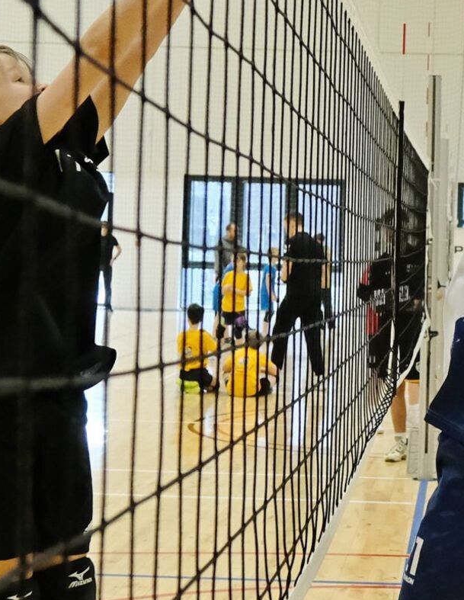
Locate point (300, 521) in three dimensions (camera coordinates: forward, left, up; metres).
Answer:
(5.42, -0.32, -1.04)

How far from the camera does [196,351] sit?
9.51 m

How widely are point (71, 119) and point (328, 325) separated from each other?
2.07m

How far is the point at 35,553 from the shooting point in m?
2.00

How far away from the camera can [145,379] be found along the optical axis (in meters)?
12.2

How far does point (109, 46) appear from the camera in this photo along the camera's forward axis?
1.65 metres

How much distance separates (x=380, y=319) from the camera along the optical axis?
238 inches

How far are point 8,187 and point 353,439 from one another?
414 centimetres

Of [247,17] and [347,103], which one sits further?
[247,17]

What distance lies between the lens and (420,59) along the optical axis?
620 inches

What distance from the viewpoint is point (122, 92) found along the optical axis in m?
1.94

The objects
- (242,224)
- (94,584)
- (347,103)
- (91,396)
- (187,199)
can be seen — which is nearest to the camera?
(94,584)

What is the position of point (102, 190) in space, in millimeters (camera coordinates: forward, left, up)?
(1969, 213, 181)

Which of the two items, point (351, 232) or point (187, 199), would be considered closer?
point (187, 199)

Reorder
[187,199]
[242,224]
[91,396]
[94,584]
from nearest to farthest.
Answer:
[94,584] < [187,199] < [91,396] < [242,224]

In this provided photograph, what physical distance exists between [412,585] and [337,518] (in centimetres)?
152

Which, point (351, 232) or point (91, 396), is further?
point (91, 396)

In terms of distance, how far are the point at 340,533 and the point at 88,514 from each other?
3619 mm

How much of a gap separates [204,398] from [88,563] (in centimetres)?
780

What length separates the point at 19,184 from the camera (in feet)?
5.69

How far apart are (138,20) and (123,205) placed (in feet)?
47.8

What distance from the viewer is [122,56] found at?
5.86ft

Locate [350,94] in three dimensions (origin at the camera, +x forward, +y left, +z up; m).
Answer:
(4.95, -0.50, 0.87)
